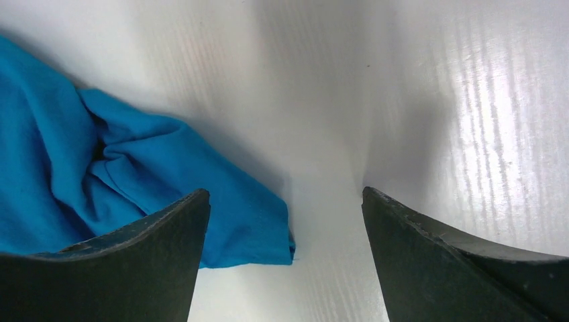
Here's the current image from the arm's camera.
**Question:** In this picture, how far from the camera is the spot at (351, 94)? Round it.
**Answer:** Around 14 cm

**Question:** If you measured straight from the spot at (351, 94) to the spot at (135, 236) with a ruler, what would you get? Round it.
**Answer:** Around 11 cm

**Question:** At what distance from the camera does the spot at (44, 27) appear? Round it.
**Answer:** Around 19 cm

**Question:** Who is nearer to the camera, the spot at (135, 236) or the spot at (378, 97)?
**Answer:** The spot at (135, 236)

